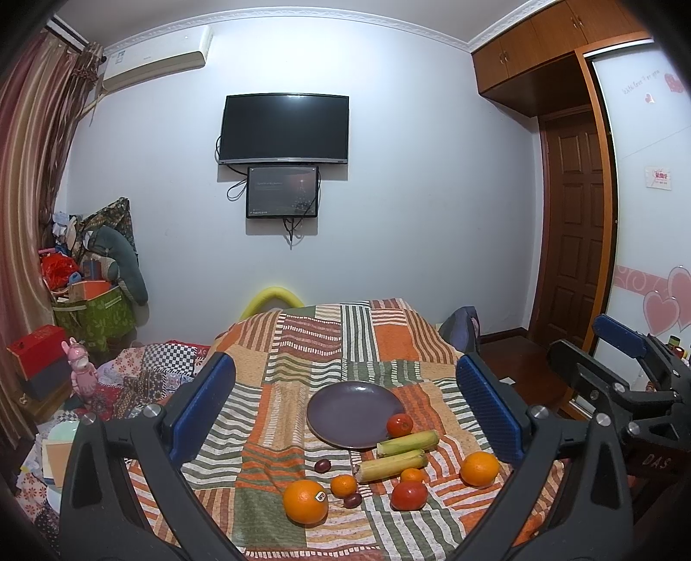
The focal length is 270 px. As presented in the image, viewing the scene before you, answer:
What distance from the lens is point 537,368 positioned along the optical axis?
59.24 inches

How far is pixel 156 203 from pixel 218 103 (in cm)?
70.7

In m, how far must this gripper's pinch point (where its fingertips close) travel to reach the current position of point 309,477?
0.324

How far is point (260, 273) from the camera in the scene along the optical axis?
1.476 m

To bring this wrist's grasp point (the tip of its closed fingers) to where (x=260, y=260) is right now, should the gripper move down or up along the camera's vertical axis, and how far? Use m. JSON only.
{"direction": "up", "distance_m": 0.142}

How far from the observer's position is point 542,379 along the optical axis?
1.372 metres

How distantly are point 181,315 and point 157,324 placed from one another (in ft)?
0.690

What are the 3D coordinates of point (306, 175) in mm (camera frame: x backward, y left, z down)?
(-1342, 211, -553)

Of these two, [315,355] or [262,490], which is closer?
[262,490]

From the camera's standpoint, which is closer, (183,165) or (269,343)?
(269,343)

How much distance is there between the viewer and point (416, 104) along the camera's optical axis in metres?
1.447

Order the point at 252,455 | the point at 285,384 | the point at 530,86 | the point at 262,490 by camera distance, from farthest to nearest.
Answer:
the point at 530,86, the point at 285,384, the point at 252,455, the point at 262,490

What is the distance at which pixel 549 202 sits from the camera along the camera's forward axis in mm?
1670

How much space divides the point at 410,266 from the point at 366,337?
3.249ft

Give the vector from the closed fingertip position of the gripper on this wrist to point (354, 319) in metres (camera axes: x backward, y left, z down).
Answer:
(-0.725, -0.028, 0.096)

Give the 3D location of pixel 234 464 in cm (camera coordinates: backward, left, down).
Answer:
(-32.1, 17.9, 29.9)

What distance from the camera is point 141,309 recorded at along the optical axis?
52.42 inches

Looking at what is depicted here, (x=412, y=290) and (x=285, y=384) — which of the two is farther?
(x=412, y=290)

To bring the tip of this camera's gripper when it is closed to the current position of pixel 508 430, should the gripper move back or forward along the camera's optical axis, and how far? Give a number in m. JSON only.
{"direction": "back", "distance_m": 0.063}

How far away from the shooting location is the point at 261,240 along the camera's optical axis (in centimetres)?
144.0

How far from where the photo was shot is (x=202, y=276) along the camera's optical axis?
1.398 metres

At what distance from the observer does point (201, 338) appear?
1.465m

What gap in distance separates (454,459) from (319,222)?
1354 mm

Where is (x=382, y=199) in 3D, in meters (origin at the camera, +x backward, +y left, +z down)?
(-1.537, -0.218, -0.478)

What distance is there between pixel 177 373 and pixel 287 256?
0.905 meters

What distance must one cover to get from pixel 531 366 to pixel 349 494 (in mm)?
1914

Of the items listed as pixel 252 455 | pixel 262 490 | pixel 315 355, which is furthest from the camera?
pixel 315 355
